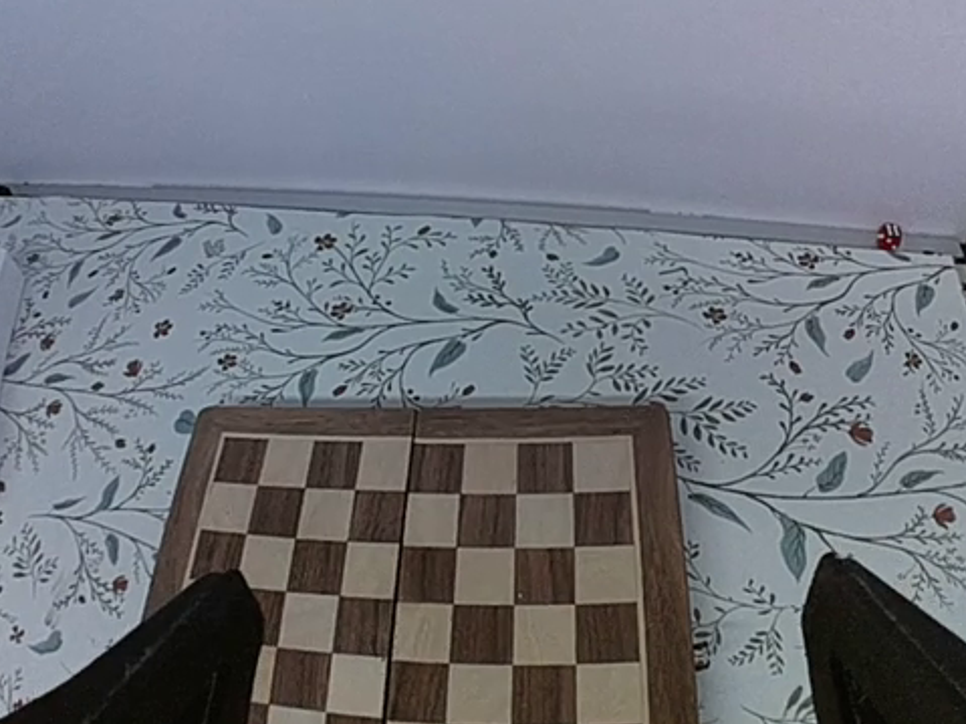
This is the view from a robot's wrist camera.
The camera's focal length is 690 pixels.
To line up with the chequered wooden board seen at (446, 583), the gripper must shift left.
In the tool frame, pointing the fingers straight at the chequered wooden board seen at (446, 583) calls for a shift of 1.5 inches to the left and 7.5 inches down.
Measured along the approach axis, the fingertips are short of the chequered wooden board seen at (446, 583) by 6.1 inches.
